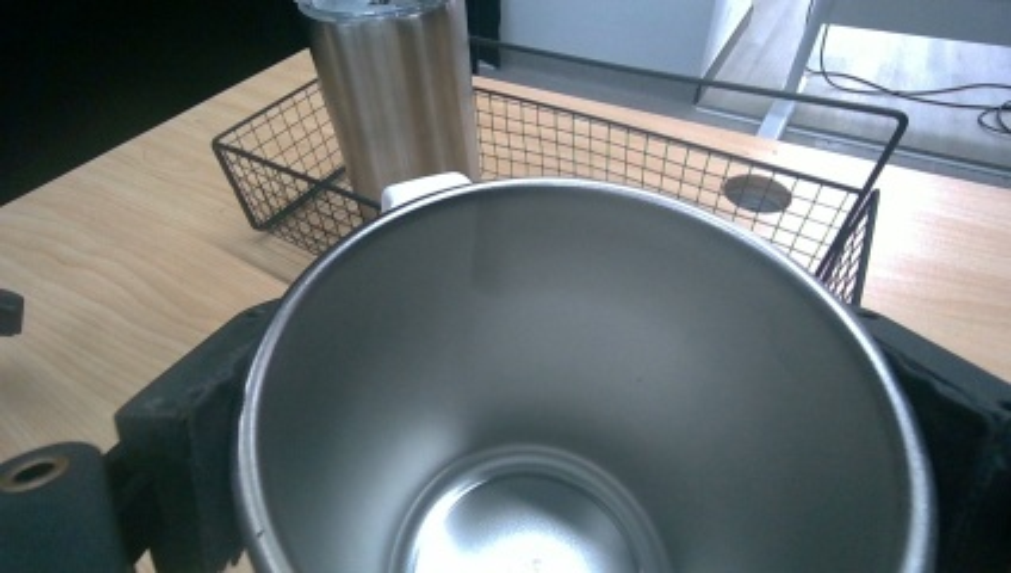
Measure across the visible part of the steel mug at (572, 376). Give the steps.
Physical size ≈ 8.1 cm
Edges: (249, 376), (892, 376)
Apparent size = 892 - 249 = 643 px
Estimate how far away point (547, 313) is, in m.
0.100
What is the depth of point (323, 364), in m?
0.078
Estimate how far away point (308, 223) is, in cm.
39.8
